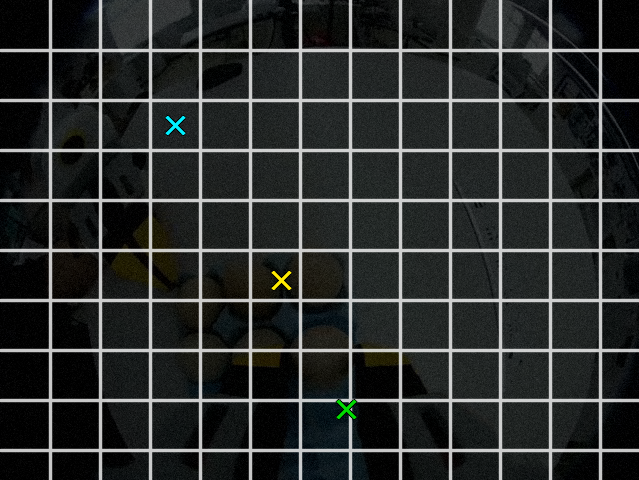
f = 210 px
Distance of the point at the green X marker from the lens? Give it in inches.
5.0 inches
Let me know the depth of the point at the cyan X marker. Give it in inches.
10.1 inches
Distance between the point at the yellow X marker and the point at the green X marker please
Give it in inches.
4.6 inches
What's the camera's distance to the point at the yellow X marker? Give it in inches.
6.0 inches
